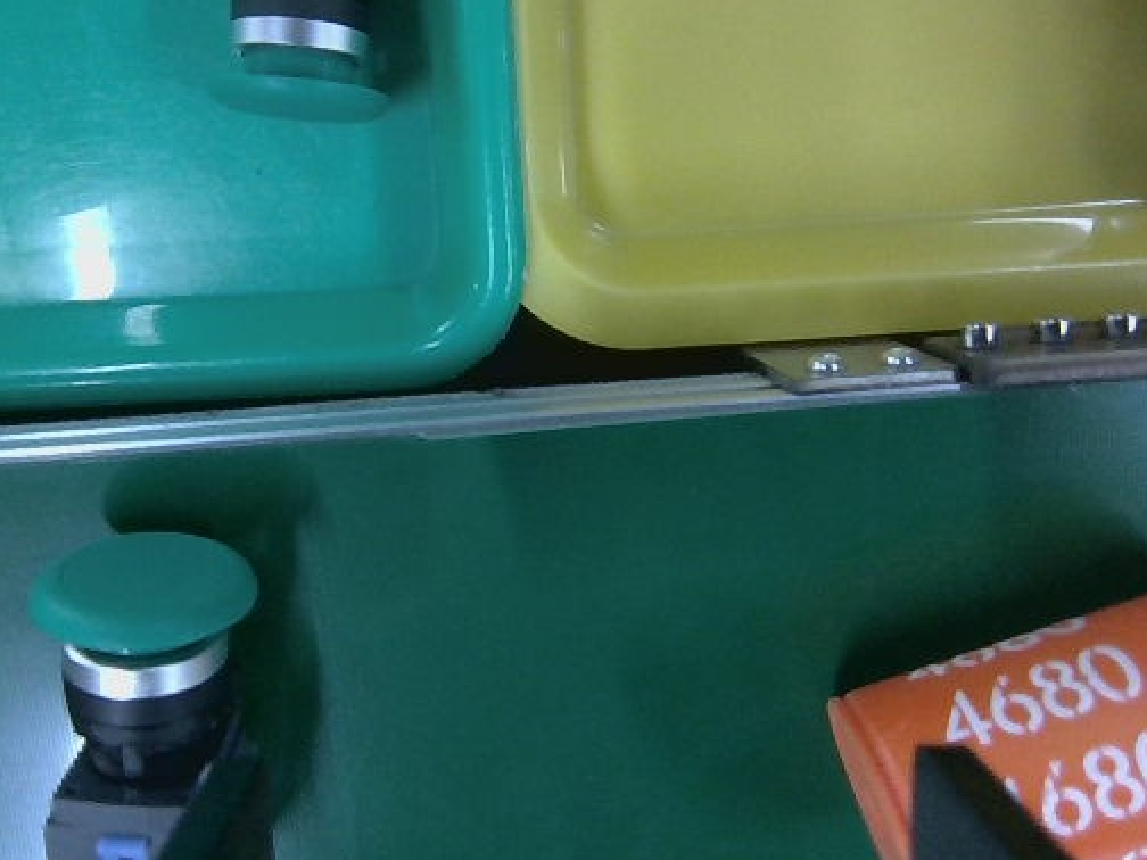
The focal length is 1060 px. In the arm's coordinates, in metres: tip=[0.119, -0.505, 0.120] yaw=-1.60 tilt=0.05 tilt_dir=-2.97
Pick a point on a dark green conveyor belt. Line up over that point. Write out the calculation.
Dark green conveyor belt: at (547, 599)
Where the gripper would land: (553, 586)
Gap right in the image ≈ -0.002 m
Gap up in the image ≈ -0.003 m
Image right, in the arm's axes = (cos(yaw), sin(yaw)) = (cos(-1.60), sin(-1.60)) = (-0.029, -1.000)
Image up, in the arm's axes = (-sin(yaw), cos(yaw)) = (1.000, -0.029)
Move = gap right × image right + gap up × image up = -0.002 × (-0.029, -1.000) + (-0.003) × (1.000, -0.029) = (-0.003, 0.002) m
New position = tip + move = (0.119, -0.505) + (-0.003, 0.002) = (0.116, -0.503) m
Length of the move = √((-0.003)² + 0.002²) = 0.004 m
Lined up before moving (within 0.02 m)? 0.004 < 0.02, so yes
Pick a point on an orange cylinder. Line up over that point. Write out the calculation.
Orange cylinder: at (1045, 724)
Where the gripper would land: (553, 586)
Gap right in the image ≈ 0.103 m
Gap up in the image ≈ -0.025 m
Image right, in the arm's axes = (cos(yaw), sin(yaw)) = (cos(-1.60), sin(-1.60)) = (-0.029, -1.000)
Image up, in the arm's axes = (-sin(yaw), cos(yaw)) = (1.000, -0.029)
Move = gap right × image right + gap up × image up = 0.103 × (-0.029, -1.000) + (-0.025) × (1.000, -0.029) = (-0.028, -0.102) m
New position = tip + move = (0.119, -0.505) + (-0.028, -0.102) = (0.091, -0.607) m
Length of the move = √((-0.028)² + (-0.102)²) = 0.106 m
Lined up before moving (within 0.02 m)? 0.106 ≥ 0.02, so no
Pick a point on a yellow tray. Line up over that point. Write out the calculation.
Yellow tray: at (865, 258)
Where the gripper would land: (553, 586)
Gap right in the image ≈ 0.074 m
Gap up in the image ≈ 0.073 m
Image right, in the arm's axes = (cos(yaw), sin(yaw)) = (cos(-1.60), sin(-1.60)) = (-0.029, -1.000)
Image up, in the arm's axes = (-sin(yaw), cos(yaw)) = (1.000, -0.029)
Move = gap right × image right + gap up × image up = 0.074 × (-0.029, -1.000) + 0.073 × (1.000, -0.029) = (0.071, -0.076) m
New position = tip + move = (0.119, -0.505) + (0.071, -0.076) = (0.190, -0.581) m
Length of the move = √(0.071² + (-0.076)²) = 0.104 m
Lined up before moving (within 0.02 m)? 0.104 ≥ 0.02, so no
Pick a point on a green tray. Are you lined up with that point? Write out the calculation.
Green tray: at (1, 335)
Where the gripper would land: (553, 586)
Gap right in the image ≈ -0.130 m
Gap up in the image ≈ 0.059 m
Image right, in the arm's axes = (cos(yaw), sin(yaw)) = (cos(-1.60), sin(-1.60)) = (-0.029, -1.000)
Image up, in the arm's axes = (-sin(yaw), cos(yaw)) = (1.000, -0.029)
Move = gap right × image right + gap up × image up = -0.130 × (-0.029, -1.000) + 0.059 × (1.000, -0.029) = (0.063, 0.128) m
New position = tip + move = (0.119, -0.505) + (0.063, 0.128) = (0.182, -0.377) m
Length of the move = √(0.063² + 0.128²) = 0.143 m
Lined up (within 0.02 m)? 0.143 ≥ 0.02, so no
